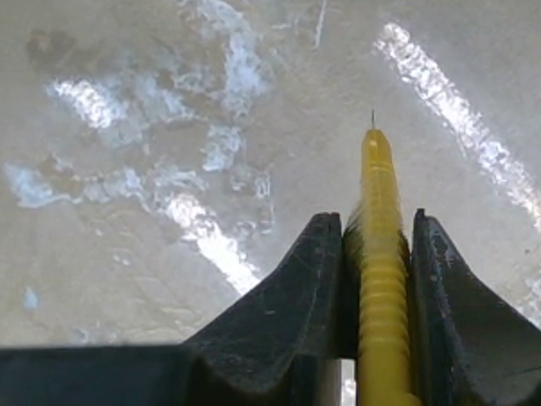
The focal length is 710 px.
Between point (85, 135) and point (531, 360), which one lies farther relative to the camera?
point (85, 135)

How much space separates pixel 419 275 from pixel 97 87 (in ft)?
0.74

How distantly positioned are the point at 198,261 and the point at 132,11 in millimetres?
108

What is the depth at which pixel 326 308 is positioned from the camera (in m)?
0.10

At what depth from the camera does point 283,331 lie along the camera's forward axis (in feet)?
0.30

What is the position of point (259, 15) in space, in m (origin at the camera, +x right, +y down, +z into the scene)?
(-0.004, -0.078, 0.292)

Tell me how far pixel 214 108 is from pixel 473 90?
108 mm

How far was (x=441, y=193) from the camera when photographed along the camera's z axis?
0.959ft

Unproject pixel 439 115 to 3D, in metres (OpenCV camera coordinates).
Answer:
(0.070, -0.036, 0.288)

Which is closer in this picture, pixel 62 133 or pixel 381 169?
pixel 381 169

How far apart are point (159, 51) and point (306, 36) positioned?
6.1 centimetres

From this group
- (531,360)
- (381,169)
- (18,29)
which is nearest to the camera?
(531,360)

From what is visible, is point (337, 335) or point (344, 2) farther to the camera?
point (344, 2)

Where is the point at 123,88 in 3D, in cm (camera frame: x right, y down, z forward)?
(-6.0, -4.8, 30.5)

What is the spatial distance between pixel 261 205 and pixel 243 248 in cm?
2.0

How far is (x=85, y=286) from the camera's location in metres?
0.32

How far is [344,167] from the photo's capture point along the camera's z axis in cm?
29.6

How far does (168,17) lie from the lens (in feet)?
0.98

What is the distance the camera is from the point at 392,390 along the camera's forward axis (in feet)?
0.30

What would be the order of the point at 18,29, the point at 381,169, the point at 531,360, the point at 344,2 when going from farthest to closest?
the point at 18,29 → the point at 344,2 → the point at 381,169 → the point at 531,360

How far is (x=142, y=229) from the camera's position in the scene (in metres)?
0.31

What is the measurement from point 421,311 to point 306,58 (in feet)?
0.69

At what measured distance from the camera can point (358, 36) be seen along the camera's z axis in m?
0.29
